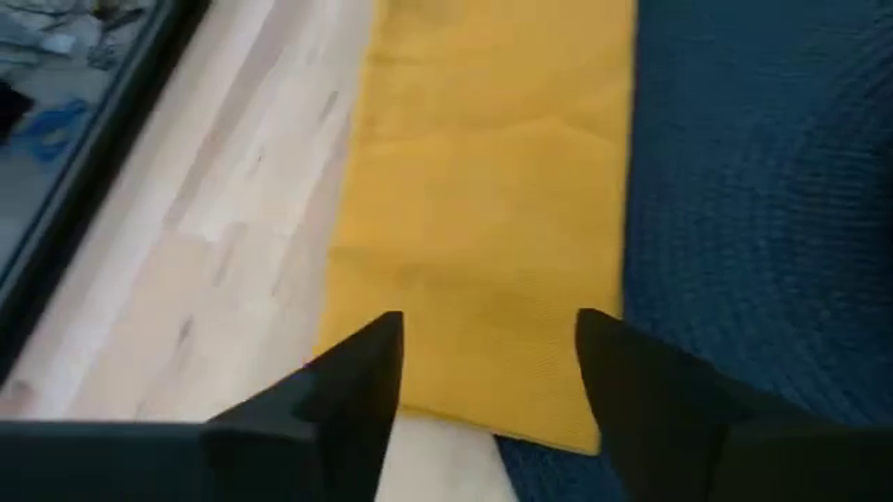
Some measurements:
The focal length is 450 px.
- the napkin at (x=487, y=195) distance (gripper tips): 8.6 centimeters
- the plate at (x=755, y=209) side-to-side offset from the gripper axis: right: 9.6 centimeters
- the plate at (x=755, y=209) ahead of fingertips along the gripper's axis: 5.6 centimeters
